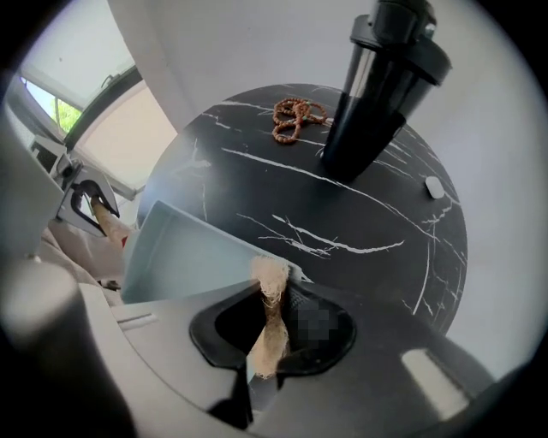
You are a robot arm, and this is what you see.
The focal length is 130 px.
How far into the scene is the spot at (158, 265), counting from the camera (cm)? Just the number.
14.0
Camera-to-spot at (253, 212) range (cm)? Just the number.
16.7
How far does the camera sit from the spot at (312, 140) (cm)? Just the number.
20.9
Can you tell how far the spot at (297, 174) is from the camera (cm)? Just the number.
18.5
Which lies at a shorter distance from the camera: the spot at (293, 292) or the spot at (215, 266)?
spot at (293, 292)
